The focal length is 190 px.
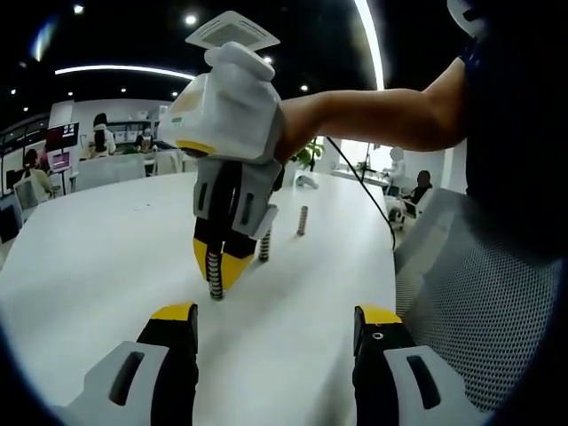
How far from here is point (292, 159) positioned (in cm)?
86.7

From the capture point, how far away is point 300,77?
11.035 ft

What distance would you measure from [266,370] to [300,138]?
197 mm

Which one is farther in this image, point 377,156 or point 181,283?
point 377,156

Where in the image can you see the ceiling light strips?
(373, 44)

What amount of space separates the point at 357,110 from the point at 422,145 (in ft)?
0.32

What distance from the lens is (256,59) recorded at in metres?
0.07

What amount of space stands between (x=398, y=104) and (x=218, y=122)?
0.19 meters

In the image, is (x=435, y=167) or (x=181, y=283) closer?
(x=181, y=283)

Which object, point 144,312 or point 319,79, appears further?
point 319,79

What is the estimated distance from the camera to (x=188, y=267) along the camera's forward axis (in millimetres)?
225

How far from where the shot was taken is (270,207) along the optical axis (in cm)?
14.6

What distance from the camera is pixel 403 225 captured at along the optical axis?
10.048 ft

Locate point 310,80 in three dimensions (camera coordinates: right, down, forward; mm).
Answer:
(674, -3172, 3405)

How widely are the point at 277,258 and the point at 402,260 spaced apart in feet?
0.82

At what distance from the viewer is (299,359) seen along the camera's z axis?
0.12m

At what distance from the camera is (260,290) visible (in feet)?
0.68

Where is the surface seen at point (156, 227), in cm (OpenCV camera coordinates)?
(-24.8, 1.7, 31.8)
